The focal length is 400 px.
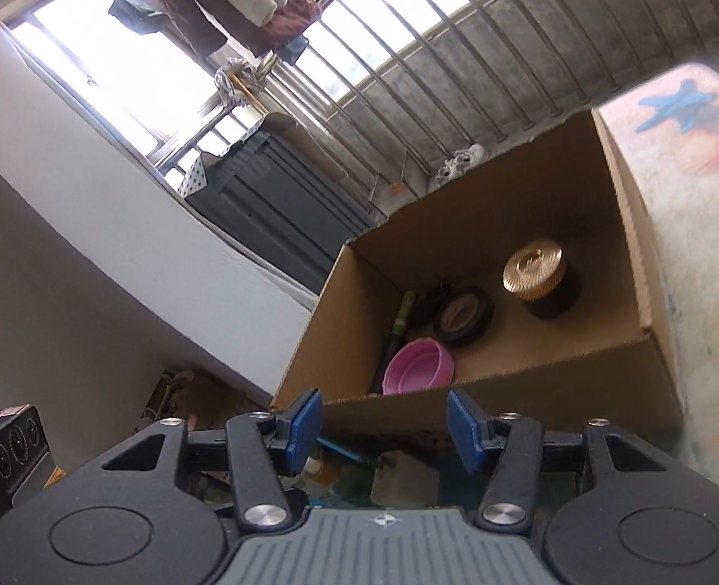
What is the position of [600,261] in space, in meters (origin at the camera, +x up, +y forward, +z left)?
(0.027, 0.299, -0.200)

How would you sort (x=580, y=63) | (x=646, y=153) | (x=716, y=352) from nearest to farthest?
(x=716, y=352), (x=646, y=153), (x=580, y=63)

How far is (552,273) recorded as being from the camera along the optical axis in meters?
0.28

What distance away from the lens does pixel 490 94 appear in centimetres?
152.7

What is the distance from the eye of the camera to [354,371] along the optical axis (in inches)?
16.20

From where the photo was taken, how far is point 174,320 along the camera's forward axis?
3.113 feet

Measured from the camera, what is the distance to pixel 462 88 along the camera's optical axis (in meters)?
1.56

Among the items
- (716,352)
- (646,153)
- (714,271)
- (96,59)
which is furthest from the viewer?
(96,59)

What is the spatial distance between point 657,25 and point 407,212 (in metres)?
1.45

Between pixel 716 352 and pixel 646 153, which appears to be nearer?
pixel 716 352

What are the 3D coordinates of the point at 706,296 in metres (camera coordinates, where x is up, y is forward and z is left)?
(-0.001, 0.203, -0.232)

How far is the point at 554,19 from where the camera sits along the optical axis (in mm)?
1137

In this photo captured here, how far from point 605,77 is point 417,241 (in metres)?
1.44

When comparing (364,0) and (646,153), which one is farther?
(364,0)

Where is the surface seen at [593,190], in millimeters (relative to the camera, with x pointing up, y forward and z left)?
(86, 293, -193)

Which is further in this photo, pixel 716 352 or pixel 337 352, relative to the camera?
pixel 337 352

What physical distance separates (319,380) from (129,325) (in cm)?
101.9

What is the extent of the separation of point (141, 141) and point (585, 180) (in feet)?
6.44

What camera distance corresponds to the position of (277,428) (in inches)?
3.84

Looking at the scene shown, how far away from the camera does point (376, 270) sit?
1.531 feet

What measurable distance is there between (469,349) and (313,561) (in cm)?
33.0

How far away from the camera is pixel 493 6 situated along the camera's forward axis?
3.939ft

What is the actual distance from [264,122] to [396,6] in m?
0.73
